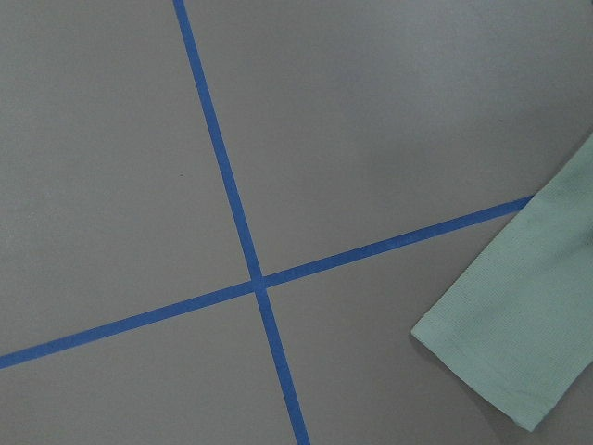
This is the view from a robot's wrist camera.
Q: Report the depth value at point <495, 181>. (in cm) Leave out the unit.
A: 38.7
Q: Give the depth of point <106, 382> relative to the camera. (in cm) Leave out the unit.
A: 34.6
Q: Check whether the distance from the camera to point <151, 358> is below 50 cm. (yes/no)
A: yes
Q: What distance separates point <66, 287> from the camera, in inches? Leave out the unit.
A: 14.2
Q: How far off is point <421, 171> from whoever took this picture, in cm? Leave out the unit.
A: 38.8
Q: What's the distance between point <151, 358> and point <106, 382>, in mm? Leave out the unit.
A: 40
